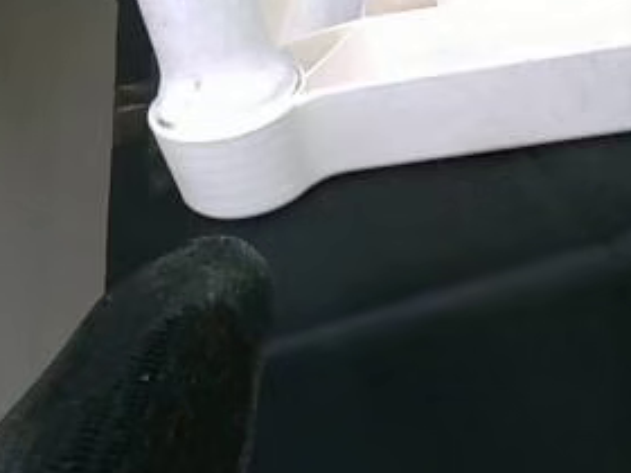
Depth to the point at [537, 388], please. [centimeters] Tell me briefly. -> About 28.4cm from the camera.
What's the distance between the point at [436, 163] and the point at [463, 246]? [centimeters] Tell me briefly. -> ~4.7cm
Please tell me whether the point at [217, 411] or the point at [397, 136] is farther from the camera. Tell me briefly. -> That would be the point at [397, 136].
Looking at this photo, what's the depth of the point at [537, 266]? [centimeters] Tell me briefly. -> The depth is 28.4cm.
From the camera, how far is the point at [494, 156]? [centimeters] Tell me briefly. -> 32.9cm, roughly.
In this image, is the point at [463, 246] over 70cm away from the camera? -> no
